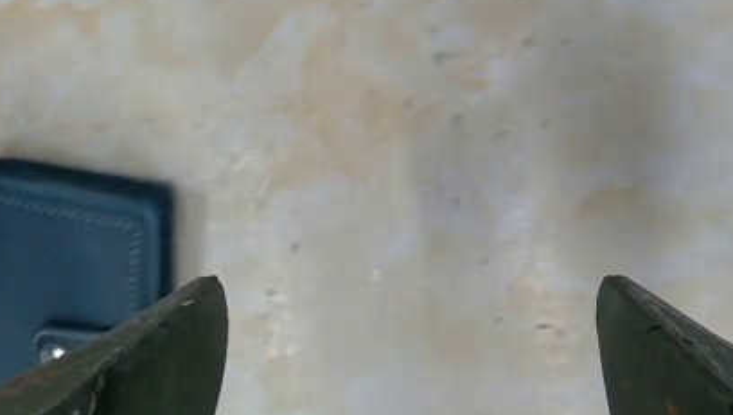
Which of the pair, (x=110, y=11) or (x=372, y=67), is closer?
(x=372, y=67)

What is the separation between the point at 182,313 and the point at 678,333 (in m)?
0.074

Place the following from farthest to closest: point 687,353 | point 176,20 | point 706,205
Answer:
1. point 176,20
2. point 706,205
3. point 687,353

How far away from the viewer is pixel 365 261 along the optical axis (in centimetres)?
23.8

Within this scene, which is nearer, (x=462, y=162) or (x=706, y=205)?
(x=706, y=205)

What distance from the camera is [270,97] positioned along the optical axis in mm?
236

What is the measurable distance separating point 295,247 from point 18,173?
0.092 metres

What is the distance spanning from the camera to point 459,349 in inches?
9.19

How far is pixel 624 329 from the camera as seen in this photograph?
5.00 inches

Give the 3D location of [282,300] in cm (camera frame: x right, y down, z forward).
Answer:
(-2.6, 3.0, 25.1)

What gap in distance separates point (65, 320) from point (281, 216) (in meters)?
0.078

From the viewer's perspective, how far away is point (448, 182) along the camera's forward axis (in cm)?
22.3

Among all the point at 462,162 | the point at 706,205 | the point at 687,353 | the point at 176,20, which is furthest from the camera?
the point at 176,20

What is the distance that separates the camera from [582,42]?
0.657 feet

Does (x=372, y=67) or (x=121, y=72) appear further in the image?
(x=121, y=72)

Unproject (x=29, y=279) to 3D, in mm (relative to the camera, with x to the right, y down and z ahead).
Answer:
(-107, 23, 258)

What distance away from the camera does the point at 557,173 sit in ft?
0.691

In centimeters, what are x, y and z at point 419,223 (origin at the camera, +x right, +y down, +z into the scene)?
(1.6, 0.5, 22.9)

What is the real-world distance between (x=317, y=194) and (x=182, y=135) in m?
0.048

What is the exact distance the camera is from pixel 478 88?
21.3 centimetres

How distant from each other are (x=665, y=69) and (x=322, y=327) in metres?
0.129

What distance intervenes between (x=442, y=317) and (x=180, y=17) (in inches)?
4.77

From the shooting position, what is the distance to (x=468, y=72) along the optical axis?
0.213 m
